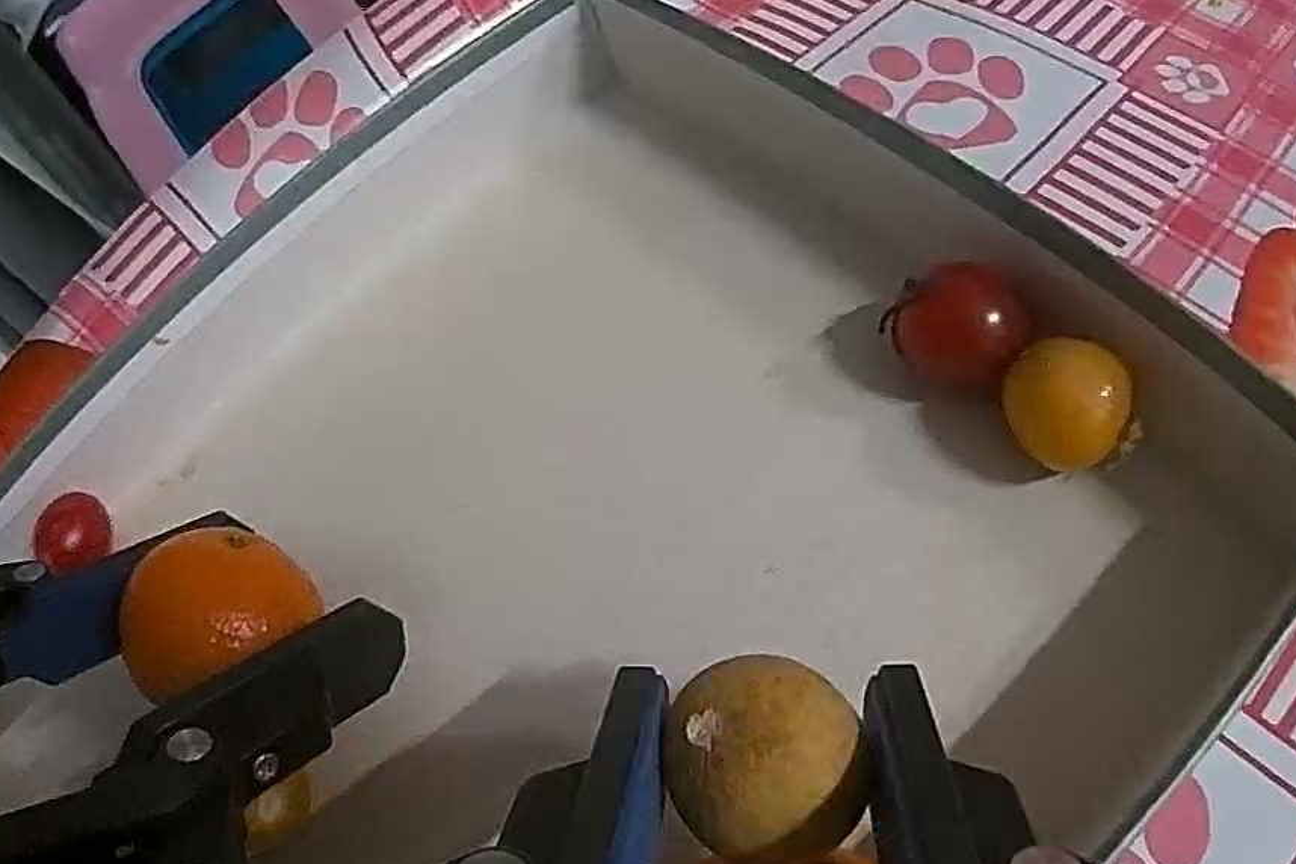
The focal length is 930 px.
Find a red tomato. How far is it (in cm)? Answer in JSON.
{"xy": [955, 322], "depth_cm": 16.0}
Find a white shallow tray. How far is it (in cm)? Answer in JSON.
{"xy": [553, 376], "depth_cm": 19.4}
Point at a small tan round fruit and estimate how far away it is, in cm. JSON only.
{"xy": [763, 757], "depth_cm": 10.0}
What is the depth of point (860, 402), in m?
0.177
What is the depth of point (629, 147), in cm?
22.3
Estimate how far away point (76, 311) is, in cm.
19.8
